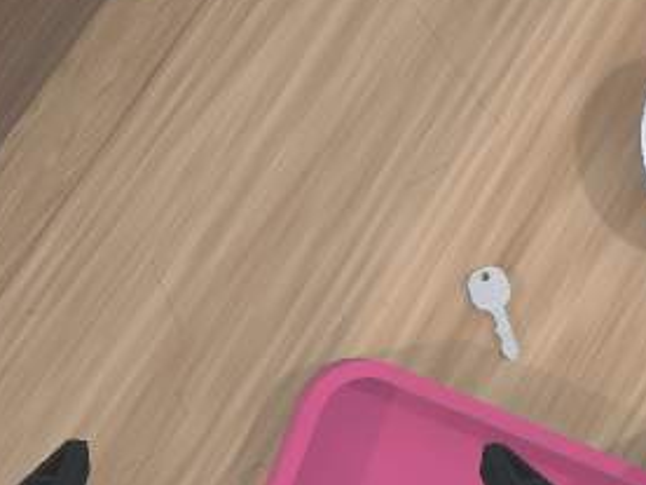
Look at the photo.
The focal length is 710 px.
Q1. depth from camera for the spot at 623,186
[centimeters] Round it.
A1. About 35cm

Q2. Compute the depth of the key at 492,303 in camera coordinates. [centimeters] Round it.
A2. About 33cm

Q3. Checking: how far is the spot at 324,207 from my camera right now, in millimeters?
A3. About 320mm

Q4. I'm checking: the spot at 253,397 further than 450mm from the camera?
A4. No

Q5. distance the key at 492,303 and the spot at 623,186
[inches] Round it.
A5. About 3in

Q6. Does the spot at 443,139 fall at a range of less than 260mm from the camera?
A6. No

